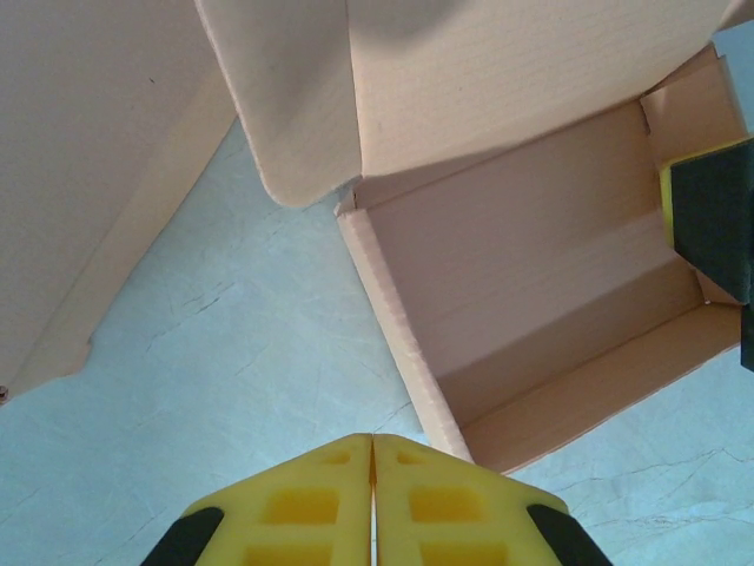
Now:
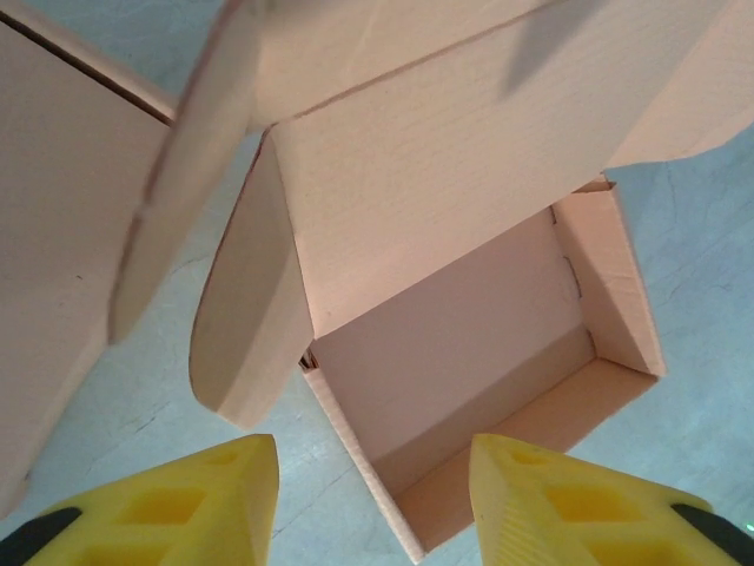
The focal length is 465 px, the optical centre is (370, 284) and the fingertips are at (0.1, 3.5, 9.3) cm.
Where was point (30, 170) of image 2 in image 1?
out of view
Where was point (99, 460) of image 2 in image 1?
[160, 337]
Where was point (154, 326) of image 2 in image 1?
[225, 195]
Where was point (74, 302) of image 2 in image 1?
[146, 105]
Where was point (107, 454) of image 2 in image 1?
[168, 332]
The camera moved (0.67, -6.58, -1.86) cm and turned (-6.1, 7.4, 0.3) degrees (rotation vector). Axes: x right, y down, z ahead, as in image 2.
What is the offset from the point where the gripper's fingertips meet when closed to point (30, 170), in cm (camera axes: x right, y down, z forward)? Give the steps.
Same point in image 1: out of view, so can't triangulate
Estimated depth ≈ 12.0 cm
Right of the camera = (x − centre x) × depth ÷ focal length = (30 − 370) × 12.0 ÷ 465 = -8.8 cm
Down from the camera = (y − centre y) × depth ÷ focal length = (170 − 284) × 12.0 ÷ 465 = -2.9 cm
From the fingertips = (right, down, depth) − fingertips = (-8.8, -2.9, 12.0) − (0.1, 3.5, 9.3) = (-8.9, -6.4, 2.7) cm
Between the fingers? no
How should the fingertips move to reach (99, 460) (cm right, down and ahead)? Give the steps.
Same point in image 1: (160, 337)
Lens distortion: small
With the camera's turn undone = (160, 337) rotated by (6.1, -7.4, -0.3) degrees = (85, 291)
Parallax in y = 291 − 460 = -169 px
Pixels from centre = 291 − 284 = 7 px
Depth = (focal length × move down − pixels from centre × move ahead) ÷ parallax = (465 × (-6.58) − 7 × (-1.86)) ÷ (-169) = (-3059.7 − (-13.02)) ÷ (-169) = -3046.68 ÷ (-169) = 18.0 cm
Right of the camera = (x − centre x) × depth ÷ focal length = (99 − 370) × 18.0 ÷ 465 = -10.5 cm
Down from the camera = (y − centre y) × depth ÷ focal length = (460 − 284) × 18.0 ÷ 465 = 6.8 cm
From the fingertips = (right, down, depth) − fingertips = (-10.5, 6.8, 18.0) − (0.1, 3.5, 9.3) = (-10.6, 3.3, 8.7) cm
Between the fingers? no
